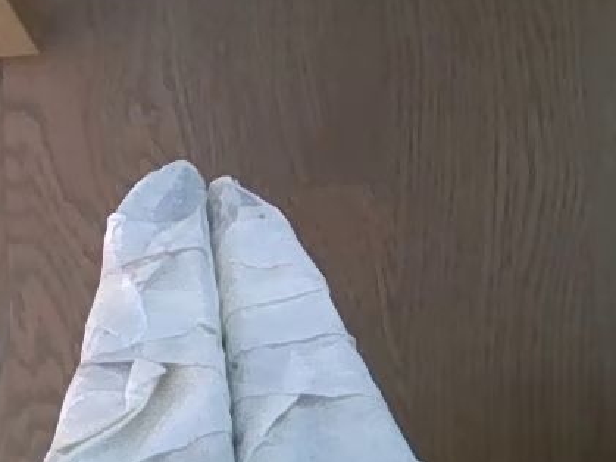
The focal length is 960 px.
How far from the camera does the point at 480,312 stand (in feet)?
2.197

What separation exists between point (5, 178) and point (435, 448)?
0.339 metres

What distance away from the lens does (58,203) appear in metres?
0.635

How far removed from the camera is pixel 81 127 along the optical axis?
644 mm

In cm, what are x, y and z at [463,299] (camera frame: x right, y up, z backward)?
(9.9, -4.6, -66.9)

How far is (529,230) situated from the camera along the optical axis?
0.679 meters

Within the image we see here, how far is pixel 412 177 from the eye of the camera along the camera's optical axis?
2.206 ft

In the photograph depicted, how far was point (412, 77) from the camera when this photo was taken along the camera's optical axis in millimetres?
679

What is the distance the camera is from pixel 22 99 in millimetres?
639

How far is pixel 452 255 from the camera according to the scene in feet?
2.201

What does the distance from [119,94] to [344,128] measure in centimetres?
15.5

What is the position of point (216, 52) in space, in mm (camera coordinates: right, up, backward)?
(-64, 123, -662)

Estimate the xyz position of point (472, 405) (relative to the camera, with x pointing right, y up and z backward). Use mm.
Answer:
(104, -115, -663)

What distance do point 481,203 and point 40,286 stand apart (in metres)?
0.301

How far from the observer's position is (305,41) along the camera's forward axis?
2.203ft

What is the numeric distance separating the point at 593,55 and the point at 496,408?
246 millimetres
